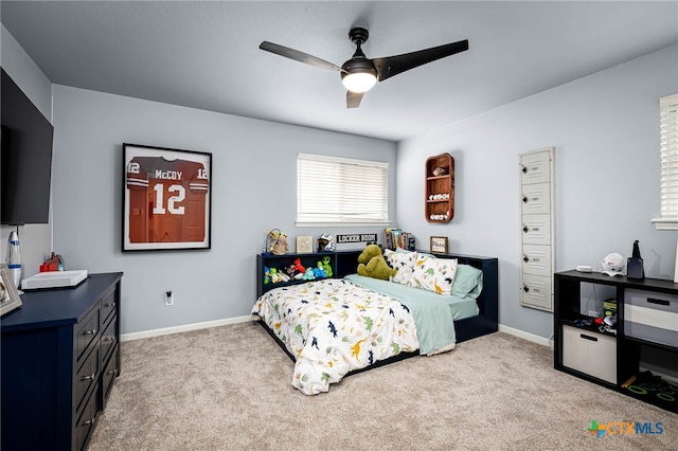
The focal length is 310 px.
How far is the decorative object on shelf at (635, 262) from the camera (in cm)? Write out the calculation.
Endpoints: (635, 240), (635, 279)
True size ≈ 30.2 cm
Size in pixels = 279 - 240 = 39 px
Depth = focal length · true size / size in pixels = 310 · 30.2 / 39 = 240.1 cm
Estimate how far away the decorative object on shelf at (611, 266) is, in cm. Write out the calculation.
Endpoints: (613, 252), (613, 276)
True size ≈ 19.8 cm
Size in pixels = 276 - 252 = 24 px
Depth = focal length · true size / size in pixels = 310 · 19.8 / 24 = 255.8 cm
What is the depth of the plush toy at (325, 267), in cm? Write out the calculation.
Endpoints: (324, 256), (327, 277)
True size ≈ 30.3 cm
Size in pixels = √((327 - 324)² + (277 - 256)²) = 21 px
Depth = focal length · true size / size in pixels = 310 · 30.3 / 21 = 447.3 cm
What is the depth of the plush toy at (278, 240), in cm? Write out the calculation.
Endpoints: (277, 228), (277, 254)
True size ≈ 33.2 cm
Size in pixels = 254 - 228 = 26 px
Depth = focal length · true size / size in pixels = 310 · 33.2 / 26 = 395.8 cm
